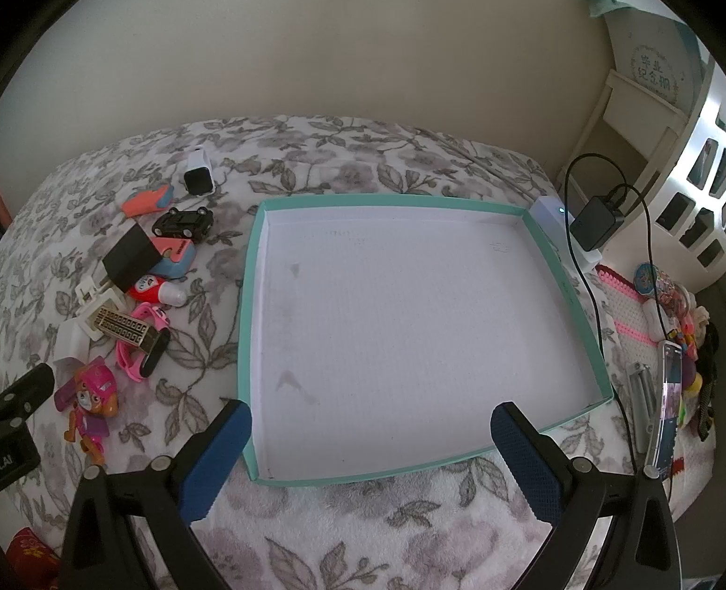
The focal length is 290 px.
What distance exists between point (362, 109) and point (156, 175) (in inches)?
14.43

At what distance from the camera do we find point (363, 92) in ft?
1.396

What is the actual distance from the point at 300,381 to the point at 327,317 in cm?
5.3

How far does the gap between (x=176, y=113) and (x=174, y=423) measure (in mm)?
597

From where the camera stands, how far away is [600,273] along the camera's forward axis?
304 millimetres

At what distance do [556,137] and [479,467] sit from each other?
60.8cm

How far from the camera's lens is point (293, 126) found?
1.305 ft

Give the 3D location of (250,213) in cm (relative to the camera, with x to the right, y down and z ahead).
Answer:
(-11.7, -8.6, 27.6)

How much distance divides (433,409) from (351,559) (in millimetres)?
120

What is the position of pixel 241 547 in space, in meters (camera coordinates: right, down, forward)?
(-0.080, 0.159, 0.119)

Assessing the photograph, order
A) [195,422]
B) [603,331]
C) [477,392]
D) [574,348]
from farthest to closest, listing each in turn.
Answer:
[603,331] > [574,348] > [477,392] > [195,422]

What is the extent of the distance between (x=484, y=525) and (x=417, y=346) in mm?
146

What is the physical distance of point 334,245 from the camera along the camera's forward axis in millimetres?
256

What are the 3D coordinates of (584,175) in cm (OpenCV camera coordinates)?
(43.4, -25.1, 41.1)

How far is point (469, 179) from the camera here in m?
0.353

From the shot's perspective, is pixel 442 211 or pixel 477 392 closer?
pixel 477 392

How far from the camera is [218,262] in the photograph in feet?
0.786

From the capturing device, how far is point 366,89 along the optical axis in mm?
422

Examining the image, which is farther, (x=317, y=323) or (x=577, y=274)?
(x=577, y=274)

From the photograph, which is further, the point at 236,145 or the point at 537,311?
the point at 236,145

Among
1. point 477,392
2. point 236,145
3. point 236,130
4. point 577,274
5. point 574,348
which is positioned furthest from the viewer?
point 236,130

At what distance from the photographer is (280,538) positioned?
12.7 centimetres

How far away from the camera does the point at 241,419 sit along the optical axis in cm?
9.1
